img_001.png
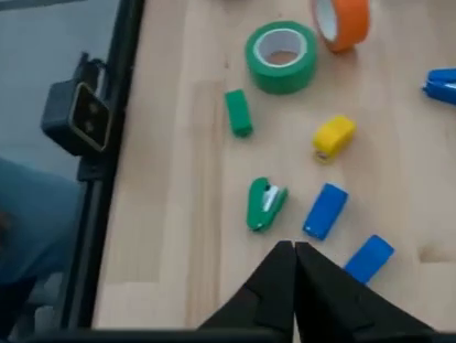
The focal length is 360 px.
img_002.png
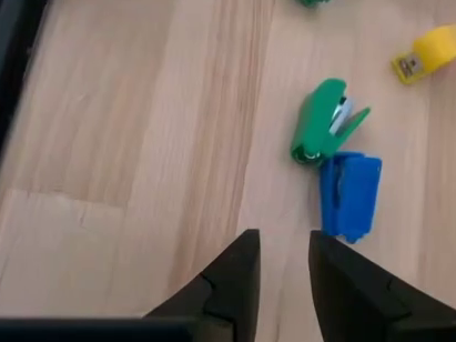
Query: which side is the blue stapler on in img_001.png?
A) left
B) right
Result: B)
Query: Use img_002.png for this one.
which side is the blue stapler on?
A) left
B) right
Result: B)
